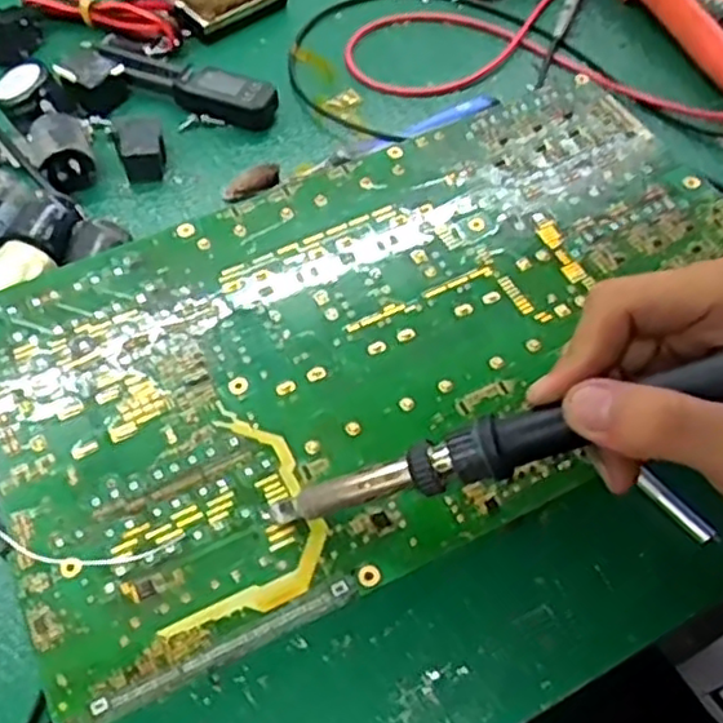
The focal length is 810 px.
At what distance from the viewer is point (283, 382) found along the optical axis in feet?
1.088

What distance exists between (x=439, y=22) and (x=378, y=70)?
0.059 metres

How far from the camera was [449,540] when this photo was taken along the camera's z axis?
29.2 centimetres

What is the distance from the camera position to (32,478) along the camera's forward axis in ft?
1.014

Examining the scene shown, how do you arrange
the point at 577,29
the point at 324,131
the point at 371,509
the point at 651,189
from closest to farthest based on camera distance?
1. the point at 371,509
2. the point at 651,189
3. the point at 324,131
4. the point at 577,29

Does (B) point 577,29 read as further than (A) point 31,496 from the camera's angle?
Yes

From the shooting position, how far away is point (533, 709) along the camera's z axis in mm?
301

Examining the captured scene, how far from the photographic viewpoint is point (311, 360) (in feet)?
1.107

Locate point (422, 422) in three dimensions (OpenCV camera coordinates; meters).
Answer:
(0.024, 0.024, 0.322)

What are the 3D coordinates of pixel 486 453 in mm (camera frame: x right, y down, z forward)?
(40, 30, 263)

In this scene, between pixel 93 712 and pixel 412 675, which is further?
pixel 412 675

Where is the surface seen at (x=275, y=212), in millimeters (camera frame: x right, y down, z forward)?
(-41, -71, 386)

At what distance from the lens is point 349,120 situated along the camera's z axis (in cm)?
48.7

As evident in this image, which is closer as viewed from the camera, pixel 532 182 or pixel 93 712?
pixel 93 712

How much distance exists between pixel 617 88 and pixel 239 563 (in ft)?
1.265

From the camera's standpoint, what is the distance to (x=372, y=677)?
1.003ft

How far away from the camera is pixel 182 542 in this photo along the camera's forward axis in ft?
0.966

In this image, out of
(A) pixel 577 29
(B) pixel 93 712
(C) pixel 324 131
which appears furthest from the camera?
(A) pixel 577 29

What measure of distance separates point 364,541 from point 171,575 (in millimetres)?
70

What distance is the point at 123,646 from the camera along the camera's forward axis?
0.274m

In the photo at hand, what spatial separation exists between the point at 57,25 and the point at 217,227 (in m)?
0.248

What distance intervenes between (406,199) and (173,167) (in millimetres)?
151

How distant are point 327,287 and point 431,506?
0.113m
